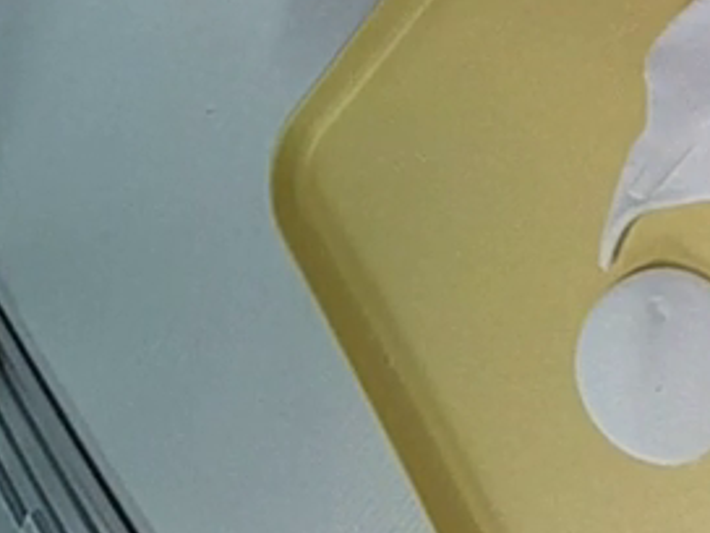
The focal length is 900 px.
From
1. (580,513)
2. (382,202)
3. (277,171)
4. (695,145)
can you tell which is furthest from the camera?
(277,171)

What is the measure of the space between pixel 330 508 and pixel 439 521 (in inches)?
2.54

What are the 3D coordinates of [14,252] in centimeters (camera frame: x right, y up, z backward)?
(-21.0, 0.8, -52.9)

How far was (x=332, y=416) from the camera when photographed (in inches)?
13.78

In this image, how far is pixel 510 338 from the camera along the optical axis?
0.291 metres

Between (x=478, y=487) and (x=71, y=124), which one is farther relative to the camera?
(x=71, y=124)

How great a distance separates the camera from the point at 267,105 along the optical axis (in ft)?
1.196

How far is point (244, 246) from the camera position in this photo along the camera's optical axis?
38.1 cm

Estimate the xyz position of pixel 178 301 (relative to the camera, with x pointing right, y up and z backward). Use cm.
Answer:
(-8.2, -1.7, -41.5)

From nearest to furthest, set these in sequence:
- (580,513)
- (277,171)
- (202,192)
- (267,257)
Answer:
(580,513)
(277,171)
(267,257)
(202,192)

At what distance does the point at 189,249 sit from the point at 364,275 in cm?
10.9

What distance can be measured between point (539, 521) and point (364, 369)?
0.084 metres

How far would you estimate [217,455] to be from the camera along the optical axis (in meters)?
0.401

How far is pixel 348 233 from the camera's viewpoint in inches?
13.28

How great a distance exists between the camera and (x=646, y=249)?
0.257 m

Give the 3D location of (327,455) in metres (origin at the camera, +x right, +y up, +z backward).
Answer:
(-0.010, -0.075, -0.353)

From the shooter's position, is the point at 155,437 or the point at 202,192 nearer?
the point at 202,192

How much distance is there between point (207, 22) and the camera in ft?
1.271

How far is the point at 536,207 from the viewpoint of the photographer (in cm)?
28.1

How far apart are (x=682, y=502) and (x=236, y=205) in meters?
0.221

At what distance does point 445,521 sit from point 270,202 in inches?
5.79

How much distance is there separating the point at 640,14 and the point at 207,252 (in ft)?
0.724

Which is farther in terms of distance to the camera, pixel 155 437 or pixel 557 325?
pixel 155 437
